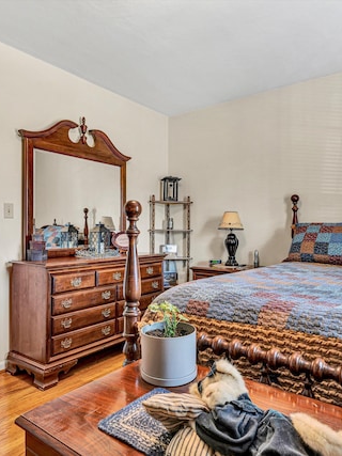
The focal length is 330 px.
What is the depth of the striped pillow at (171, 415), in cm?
71.1
